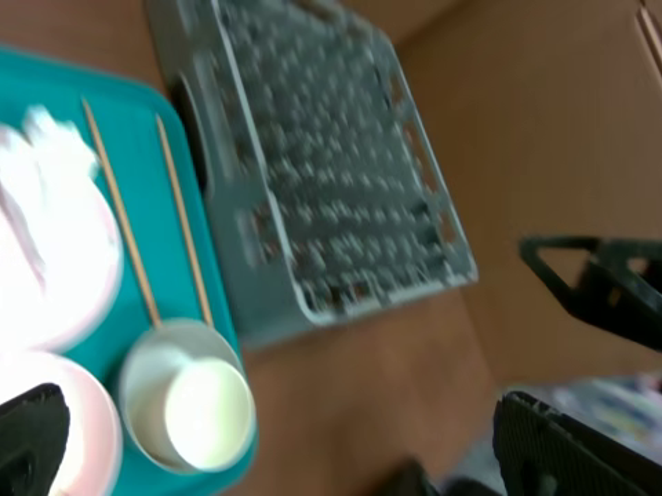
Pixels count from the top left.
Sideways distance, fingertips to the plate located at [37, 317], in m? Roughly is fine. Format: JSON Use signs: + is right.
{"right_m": -0.19}
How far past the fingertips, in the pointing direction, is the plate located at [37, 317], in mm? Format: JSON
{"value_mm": 212}
